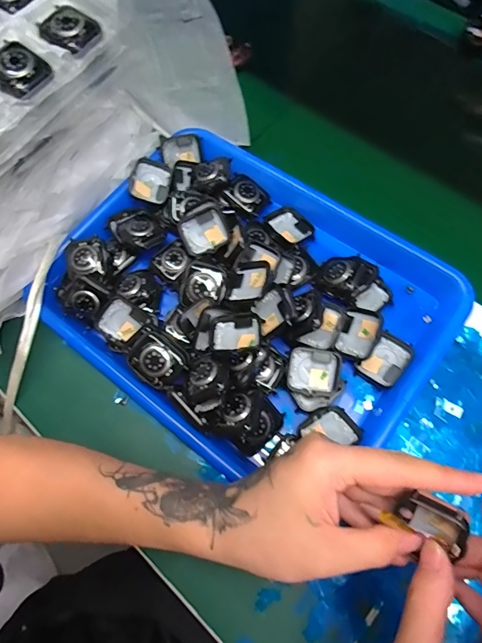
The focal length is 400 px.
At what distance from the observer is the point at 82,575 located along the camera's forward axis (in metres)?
0.431

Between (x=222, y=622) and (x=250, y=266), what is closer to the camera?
(x=222, y=622)

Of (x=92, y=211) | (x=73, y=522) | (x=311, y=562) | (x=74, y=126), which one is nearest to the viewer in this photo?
(x=311, y=562)

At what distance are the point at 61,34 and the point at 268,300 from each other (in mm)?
259

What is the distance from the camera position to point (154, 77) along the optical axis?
0.408 meters

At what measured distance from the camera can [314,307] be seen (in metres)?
0.335

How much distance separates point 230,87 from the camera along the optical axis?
38.5 cm

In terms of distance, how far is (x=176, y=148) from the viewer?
1.359 feet

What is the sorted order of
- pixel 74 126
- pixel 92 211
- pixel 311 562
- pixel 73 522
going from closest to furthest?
1. pixel 311 562
2. pixel 73 522
3. pixel 74 126
4. pixel 92 211

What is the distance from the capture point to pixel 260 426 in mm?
316

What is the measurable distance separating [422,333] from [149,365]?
0.234 meters

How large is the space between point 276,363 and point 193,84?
28.8 cm

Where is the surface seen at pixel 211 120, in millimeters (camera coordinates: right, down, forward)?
(-31, -211, 422)

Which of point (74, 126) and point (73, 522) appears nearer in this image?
point (73, 522)

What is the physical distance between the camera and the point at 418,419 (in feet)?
1.076

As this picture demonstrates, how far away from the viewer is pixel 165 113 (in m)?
0.440

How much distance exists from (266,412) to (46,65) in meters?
0.313

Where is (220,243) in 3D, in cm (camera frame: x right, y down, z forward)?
(-1.9, -7.3, 37.7)

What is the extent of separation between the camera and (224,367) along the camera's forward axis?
0.325 m

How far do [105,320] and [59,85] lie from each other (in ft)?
0.599

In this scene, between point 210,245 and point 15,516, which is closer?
point 15,516

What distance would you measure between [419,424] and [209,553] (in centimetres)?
19.5

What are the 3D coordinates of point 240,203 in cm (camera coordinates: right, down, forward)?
(-0.1, -11.4, 38.9)
